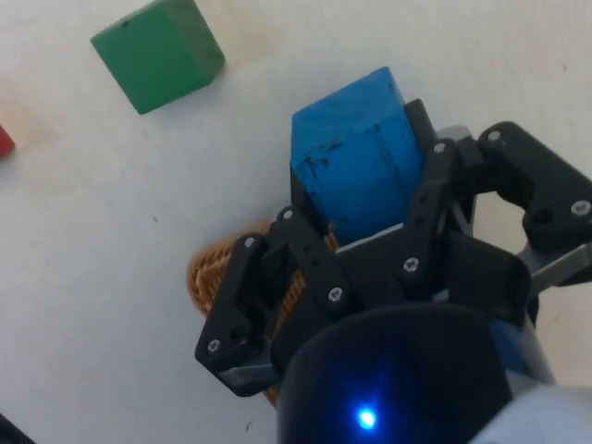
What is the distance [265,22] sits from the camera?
35.0 centimetres

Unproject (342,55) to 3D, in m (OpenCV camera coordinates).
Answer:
(0.028, -0.112, 0.356)

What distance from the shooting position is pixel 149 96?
1.080ft

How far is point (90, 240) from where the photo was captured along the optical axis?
17.80 inches

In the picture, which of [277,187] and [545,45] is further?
[277,187]

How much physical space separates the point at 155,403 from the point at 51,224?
21.1 cm

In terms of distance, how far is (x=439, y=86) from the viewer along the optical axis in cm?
36.2

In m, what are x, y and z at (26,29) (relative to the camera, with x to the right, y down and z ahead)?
(-0.175, -0.131, 0.365)

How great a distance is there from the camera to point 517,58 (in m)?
0.35

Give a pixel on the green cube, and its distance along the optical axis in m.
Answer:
(158, 53), 0.315 m

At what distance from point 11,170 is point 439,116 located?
0.31 m

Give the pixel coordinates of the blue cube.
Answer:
[360, 152]

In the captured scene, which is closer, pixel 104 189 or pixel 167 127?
pixel 167 127

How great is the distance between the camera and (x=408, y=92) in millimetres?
366

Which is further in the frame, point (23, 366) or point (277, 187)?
point (23, 366)

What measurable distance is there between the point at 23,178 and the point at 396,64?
284mm

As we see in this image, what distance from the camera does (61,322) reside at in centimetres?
50.4

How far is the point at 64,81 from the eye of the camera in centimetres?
38.2

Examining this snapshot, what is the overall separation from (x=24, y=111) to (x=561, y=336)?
44.6 cm
